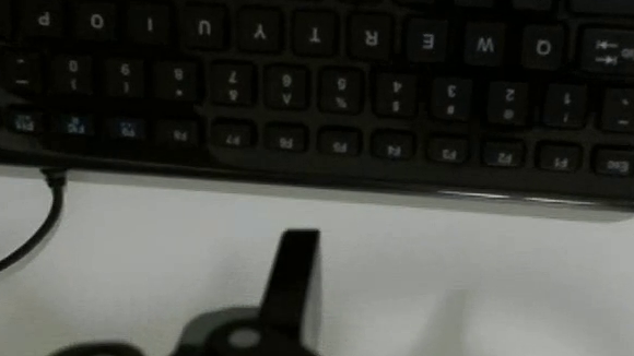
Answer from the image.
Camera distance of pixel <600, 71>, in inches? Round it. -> 10 inches
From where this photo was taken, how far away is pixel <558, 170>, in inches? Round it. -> 11 inches
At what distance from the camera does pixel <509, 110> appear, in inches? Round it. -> 10 inches
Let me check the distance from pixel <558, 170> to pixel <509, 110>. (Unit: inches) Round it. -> 1 inch
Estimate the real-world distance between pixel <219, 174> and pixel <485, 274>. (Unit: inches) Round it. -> 4 inches
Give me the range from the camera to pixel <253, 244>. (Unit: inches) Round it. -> 13 inches
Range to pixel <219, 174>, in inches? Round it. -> 12 inches
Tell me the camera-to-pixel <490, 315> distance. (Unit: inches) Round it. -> 12 inches
